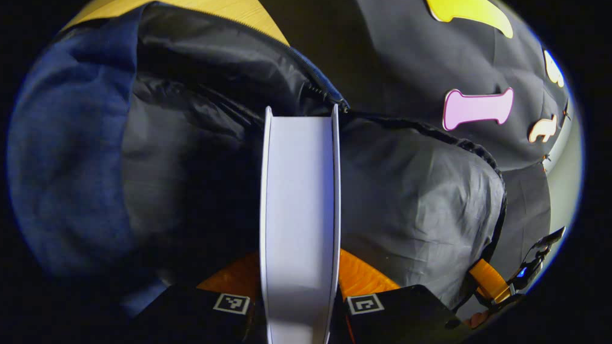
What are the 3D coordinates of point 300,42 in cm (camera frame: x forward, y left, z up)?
(34.6, 1.0, 34.0)

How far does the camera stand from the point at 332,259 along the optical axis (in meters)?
0.087

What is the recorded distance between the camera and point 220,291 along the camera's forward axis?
0.069 meters

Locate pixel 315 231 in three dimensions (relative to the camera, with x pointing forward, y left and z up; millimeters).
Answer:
(91, -5, -34)

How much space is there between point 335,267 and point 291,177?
0.190 ft

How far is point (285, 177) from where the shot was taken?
0.098 meters

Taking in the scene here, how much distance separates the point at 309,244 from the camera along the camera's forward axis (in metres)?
0.090

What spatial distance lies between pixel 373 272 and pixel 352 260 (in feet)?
0.057

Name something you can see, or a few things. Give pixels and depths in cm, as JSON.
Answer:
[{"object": "thick white-paged book", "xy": [299, 219], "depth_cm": 9.3}]

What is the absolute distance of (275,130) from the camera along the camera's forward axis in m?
0.104

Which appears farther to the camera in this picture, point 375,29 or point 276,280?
point 375,29

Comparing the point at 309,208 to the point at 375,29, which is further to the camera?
the point at 375,29

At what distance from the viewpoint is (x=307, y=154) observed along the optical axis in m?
0.102

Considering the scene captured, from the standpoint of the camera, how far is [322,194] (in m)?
0.096

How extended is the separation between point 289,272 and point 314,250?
19mm

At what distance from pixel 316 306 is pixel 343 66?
47.8 centimetres

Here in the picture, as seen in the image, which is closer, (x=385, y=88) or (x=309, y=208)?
(x=309, y=208)

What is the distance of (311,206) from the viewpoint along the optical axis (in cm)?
9.5
